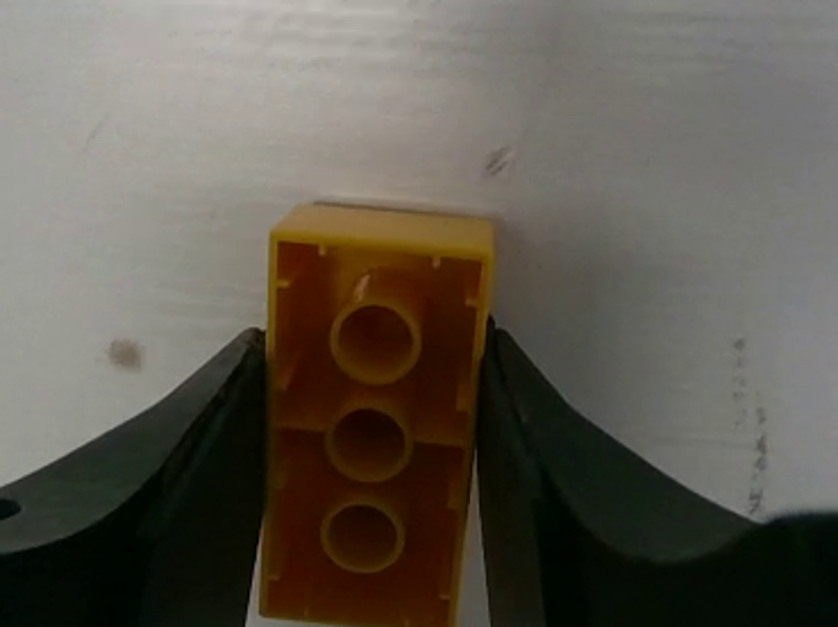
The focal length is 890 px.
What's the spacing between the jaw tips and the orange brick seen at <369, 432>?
I estimate 0.7 inches.
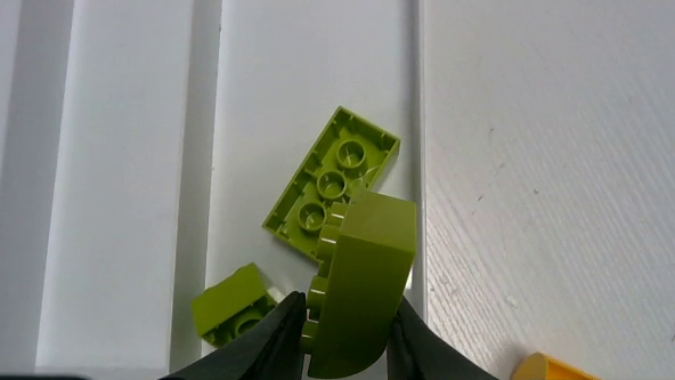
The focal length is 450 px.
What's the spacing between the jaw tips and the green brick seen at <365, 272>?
I estimate 1.6 inches.
